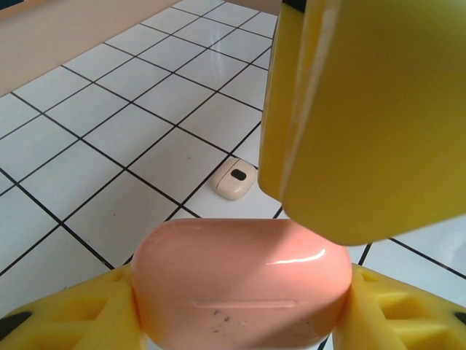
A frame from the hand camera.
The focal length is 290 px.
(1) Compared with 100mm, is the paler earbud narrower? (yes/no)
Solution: yes
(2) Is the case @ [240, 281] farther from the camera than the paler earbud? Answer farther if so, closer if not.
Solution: closer
